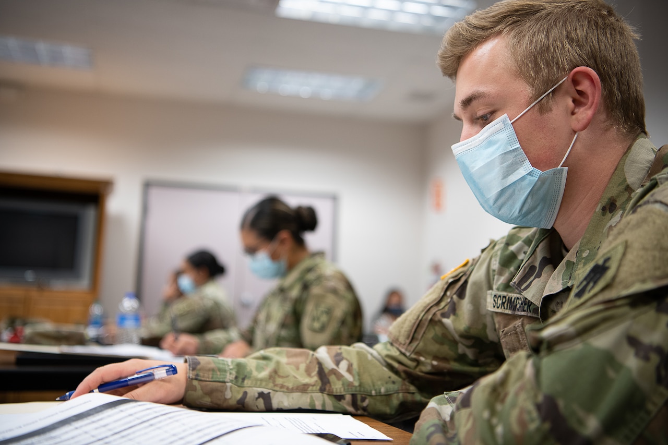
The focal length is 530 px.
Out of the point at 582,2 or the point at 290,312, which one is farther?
the point at 290,312

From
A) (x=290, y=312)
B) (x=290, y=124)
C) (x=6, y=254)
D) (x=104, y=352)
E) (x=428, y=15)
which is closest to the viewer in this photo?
(x=104, y=352)

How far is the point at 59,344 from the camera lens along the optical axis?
6.73 ft

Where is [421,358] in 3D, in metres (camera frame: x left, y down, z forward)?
(-0.17, 0.26, 1.02)

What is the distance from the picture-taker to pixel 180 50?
14.1ft

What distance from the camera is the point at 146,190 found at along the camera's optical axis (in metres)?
5.44

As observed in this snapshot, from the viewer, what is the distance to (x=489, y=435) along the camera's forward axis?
1.81 ft

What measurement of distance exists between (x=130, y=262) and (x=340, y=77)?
2.74 meters

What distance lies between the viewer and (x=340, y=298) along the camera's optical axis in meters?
2.07

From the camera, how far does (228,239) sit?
554cm

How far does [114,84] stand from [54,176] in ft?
3.59

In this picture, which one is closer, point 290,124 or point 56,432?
point 56,432

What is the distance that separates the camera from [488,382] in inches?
23.5

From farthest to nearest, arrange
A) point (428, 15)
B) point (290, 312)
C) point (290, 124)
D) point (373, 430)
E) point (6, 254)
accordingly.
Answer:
point (290, 124)
point (6, 254)
point (428, 15)
point (290, 312)
point (373, 430)

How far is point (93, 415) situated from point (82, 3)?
3652mm

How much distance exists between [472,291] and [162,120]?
5.12 m

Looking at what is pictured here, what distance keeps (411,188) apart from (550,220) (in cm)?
523

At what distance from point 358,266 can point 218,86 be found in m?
2.39

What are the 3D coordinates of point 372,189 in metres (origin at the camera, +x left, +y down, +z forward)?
(-0.43, -0.37, 6.02)

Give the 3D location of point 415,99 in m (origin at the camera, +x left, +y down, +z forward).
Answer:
(-0.81, -1.23, 5.32)

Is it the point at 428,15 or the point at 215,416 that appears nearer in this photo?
the point at 215,416

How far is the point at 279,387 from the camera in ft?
3.14

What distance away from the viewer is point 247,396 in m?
0.94
